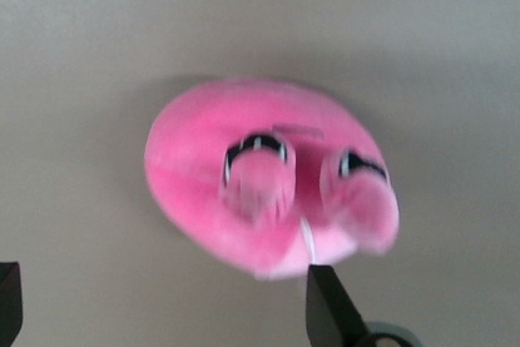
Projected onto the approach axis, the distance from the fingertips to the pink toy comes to four inches.
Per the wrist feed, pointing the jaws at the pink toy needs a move up.
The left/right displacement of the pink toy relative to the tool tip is two inches to the right.
